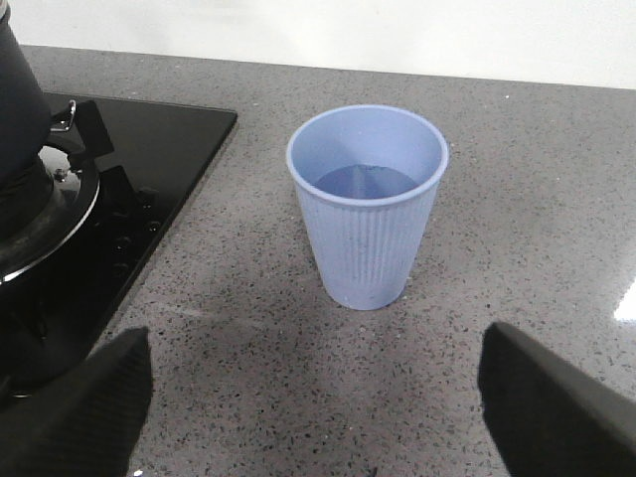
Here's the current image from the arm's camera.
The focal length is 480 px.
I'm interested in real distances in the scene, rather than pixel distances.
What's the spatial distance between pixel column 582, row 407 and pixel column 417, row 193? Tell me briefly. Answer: approx 151 millimeters
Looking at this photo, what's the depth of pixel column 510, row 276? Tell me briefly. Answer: It's about 322 millimeters away.
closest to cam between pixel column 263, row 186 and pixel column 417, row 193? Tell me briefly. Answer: Pixel column 417, row 193 is the nearer one.
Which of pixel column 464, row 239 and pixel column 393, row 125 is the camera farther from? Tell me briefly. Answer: The more distant is pixel column 464, row 239.
